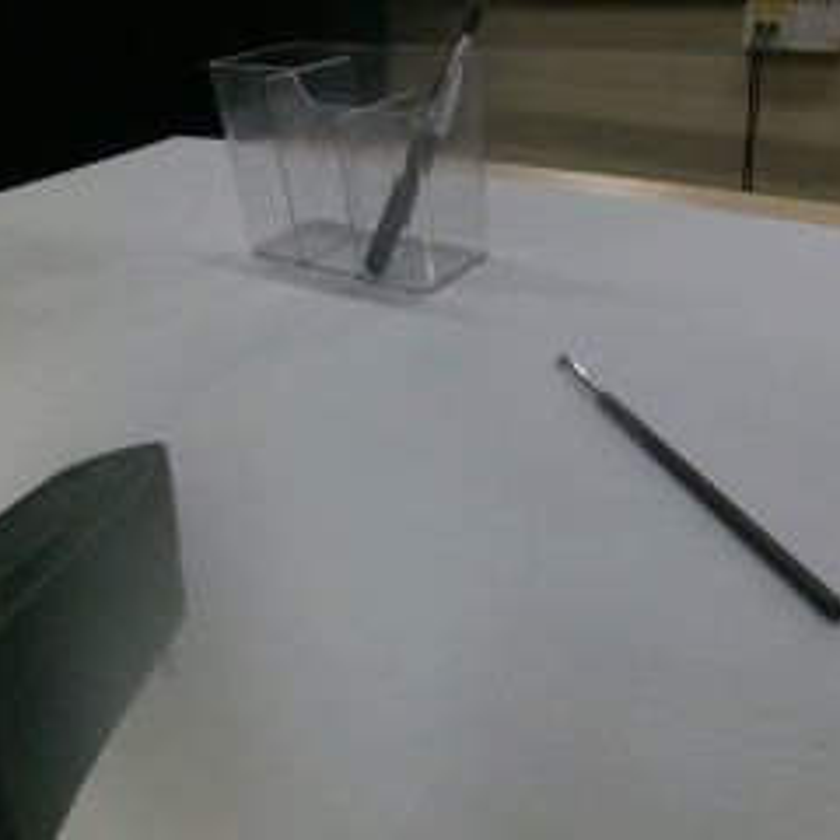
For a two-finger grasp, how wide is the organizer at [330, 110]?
around 13.1 centimetres
